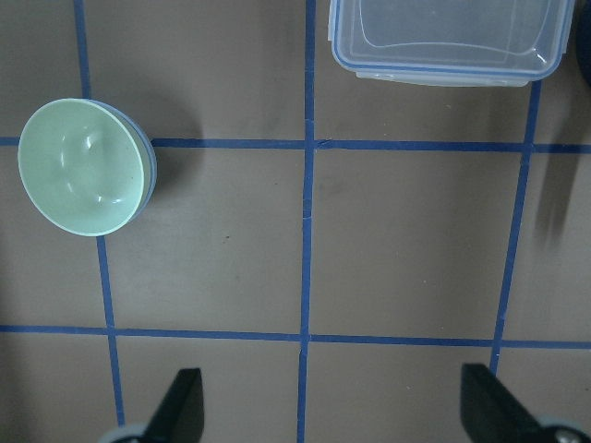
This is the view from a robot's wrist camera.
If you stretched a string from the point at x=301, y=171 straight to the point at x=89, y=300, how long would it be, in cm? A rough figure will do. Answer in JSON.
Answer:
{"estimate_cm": 31}
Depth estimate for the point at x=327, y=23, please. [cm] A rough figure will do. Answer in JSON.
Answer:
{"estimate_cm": 44}
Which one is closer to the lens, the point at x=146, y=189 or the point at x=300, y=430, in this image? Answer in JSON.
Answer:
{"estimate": "point at x=146, y=189"}
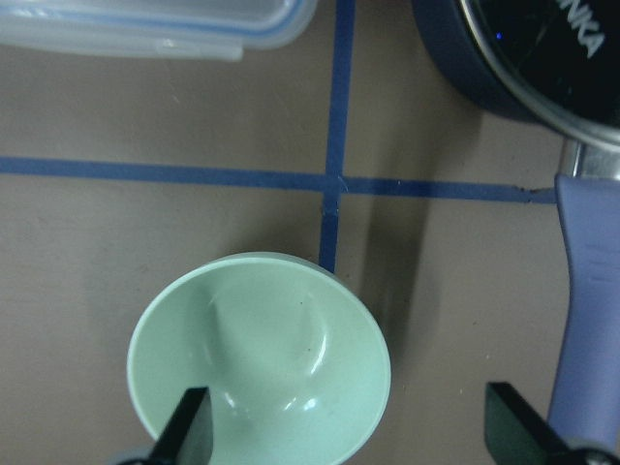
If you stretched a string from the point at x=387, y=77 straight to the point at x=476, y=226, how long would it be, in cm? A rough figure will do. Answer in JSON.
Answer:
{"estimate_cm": 10}
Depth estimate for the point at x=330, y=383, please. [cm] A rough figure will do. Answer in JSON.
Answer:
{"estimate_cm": 27}
